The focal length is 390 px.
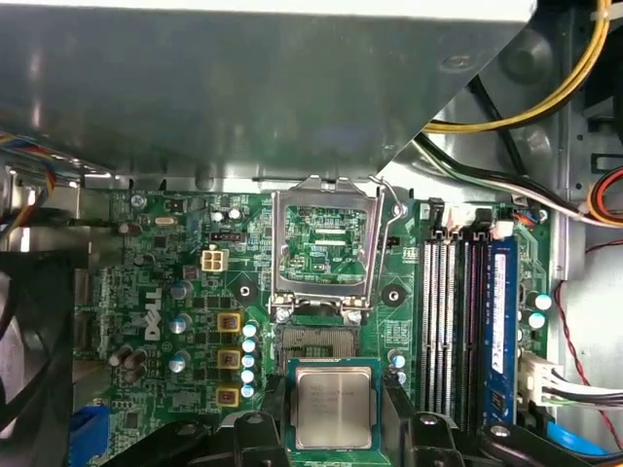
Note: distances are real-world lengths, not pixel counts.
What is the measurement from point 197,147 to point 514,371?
0.16 m

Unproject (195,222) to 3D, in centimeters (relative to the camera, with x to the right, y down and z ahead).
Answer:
(-5.9, -0.8, 19.5)

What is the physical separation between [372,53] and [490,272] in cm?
14.9

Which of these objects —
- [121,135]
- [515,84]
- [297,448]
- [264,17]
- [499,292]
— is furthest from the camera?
[515,84]

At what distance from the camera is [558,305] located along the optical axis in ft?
0.66

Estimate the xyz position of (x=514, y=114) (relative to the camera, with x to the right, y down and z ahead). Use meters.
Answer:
(0.110, -0.067, 0.207)

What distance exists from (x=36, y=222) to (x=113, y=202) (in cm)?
3.9

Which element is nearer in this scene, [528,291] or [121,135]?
[121,135]

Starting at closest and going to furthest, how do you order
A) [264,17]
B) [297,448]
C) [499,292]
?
[264,17]
[297,448]
[499,292]

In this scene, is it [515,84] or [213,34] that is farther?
[515,84]

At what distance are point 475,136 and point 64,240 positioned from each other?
0.21m

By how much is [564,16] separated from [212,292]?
0.779 ft

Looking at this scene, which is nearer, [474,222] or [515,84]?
[474,222]

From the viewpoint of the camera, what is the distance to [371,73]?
2.88 inches

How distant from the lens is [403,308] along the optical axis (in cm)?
19.5

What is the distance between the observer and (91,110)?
0.10 m

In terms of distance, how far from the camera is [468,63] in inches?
2.66

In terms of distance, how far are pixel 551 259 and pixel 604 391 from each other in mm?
71

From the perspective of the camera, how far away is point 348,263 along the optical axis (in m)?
0.20

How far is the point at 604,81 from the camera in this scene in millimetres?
183

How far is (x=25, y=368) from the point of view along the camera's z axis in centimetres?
13.3

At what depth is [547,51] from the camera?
8.21 inches

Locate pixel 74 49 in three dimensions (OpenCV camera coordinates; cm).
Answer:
(-4.2, -3.3, 6.7)
